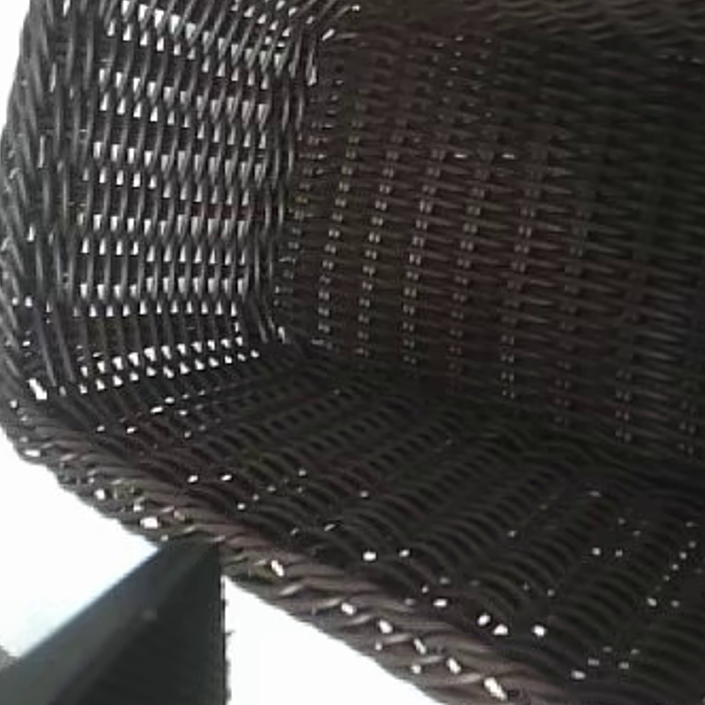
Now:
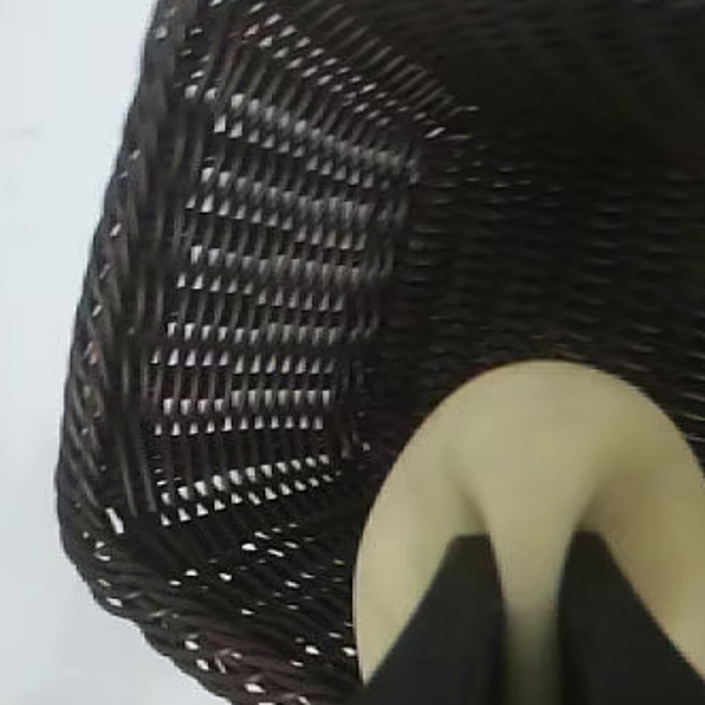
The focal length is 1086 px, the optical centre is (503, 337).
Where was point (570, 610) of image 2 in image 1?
on the gripper
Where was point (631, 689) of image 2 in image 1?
on the gripper
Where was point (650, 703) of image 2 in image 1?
on the gripper
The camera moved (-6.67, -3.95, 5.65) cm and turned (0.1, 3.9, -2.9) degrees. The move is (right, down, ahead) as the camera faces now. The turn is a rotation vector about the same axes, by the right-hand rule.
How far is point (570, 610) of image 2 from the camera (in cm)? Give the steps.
In image 1: it moves with the camera, so can't triangulate
Depth ≈ 9.9 cm
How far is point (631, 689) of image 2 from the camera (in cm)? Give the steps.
In image 1: it moves with the camera, so can't triangulate
Depth ≈ 8.5 cm
